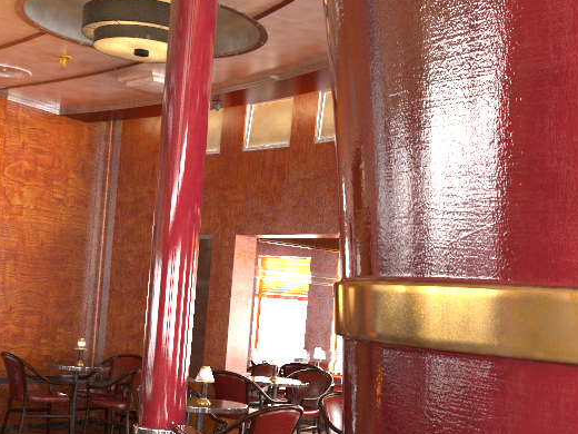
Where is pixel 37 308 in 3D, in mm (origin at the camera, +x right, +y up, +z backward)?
(-2507, -912, -9751)

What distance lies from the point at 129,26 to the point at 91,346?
494 centimetres

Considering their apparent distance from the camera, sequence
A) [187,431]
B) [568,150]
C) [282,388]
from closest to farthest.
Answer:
[568,150], [187,431], [282,388]

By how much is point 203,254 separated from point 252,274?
57 cm

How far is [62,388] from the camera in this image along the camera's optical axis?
1007cm

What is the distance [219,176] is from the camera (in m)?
9.56

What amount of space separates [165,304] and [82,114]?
602 cm

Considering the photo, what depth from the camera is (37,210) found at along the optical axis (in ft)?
32.0

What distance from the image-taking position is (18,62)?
26.5 ft

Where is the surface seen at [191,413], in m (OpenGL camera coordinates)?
(-0.95, -1.90, -9.44)

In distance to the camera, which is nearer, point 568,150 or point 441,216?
point 568,150

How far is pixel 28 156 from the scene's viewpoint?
9648 millimetres

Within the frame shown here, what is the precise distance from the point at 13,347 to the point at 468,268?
9668 millimetres

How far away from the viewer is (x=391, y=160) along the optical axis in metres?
0.33

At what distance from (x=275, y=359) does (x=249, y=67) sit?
2.91 metres

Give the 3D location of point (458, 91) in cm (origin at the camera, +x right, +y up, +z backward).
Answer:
(5, 4, -30)

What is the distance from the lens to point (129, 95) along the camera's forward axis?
9016 mm

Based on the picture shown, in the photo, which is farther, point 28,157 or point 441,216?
point 28,157

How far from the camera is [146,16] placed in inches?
248

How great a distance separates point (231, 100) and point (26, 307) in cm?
297

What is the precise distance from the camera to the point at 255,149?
30.3 ft

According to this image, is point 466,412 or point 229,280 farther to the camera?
point 229,280

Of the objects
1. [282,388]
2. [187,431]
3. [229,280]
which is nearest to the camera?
[187,431]
